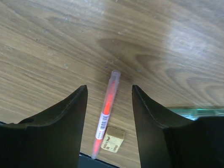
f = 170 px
The eraser at (x=113, y=139) measures 22 millimeters across.
The camera is separated from the eraser at (x=113, y=139) by 196 millimeters.
